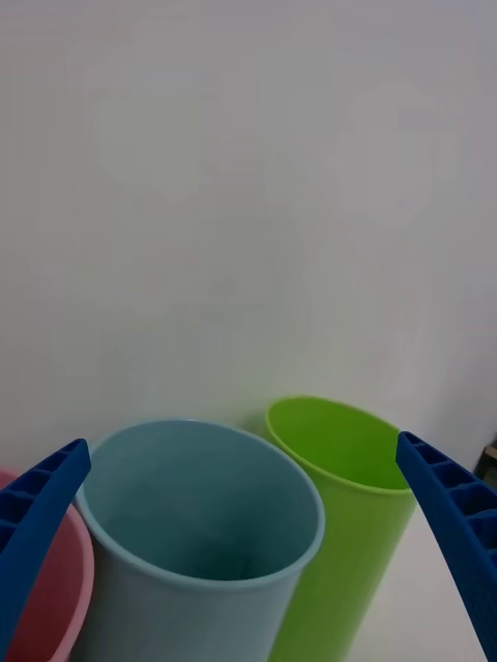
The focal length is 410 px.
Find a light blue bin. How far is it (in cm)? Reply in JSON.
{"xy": [197, 590], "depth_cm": 20.0}
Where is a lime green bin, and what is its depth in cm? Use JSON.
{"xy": [351, 506], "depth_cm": 32.2}
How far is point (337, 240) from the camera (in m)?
0.426
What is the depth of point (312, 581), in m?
0.347
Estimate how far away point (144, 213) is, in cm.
28.0
